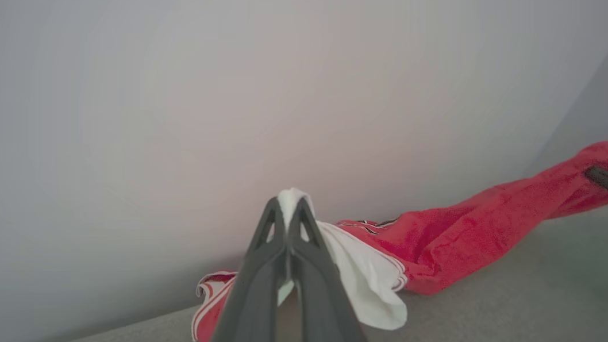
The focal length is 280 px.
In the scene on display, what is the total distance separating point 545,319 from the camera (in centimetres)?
24.1

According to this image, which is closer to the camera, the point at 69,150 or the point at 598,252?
the point at 69,150

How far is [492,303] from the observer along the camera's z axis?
0.251 m

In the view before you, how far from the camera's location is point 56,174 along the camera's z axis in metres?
0.228

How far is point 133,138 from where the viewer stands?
9.34 inches

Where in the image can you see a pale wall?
(211, 74)

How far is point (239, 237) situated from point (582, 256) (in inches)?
15.10

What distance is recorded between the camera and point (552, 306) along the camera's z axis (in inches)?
9.90

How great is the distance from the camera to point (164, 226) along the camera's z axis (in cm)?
30.1

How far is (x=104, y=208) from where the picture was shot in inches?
10.37

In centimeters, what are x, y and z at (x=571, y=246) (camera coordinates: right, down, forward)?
(30.0, 8.5, 32.1)

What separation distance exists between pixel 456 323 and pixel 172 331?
22.5cm

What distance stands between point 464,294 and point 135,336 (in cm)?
27.5

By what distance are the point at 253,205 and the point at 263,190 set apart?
0.078 feet

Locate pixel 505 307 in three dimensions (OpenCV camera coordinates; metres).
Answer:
(0.172, 0.117, 0.248)

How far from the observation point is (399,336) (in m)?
0.219

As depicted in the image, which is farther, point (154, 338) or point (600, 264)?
point (600, 264)
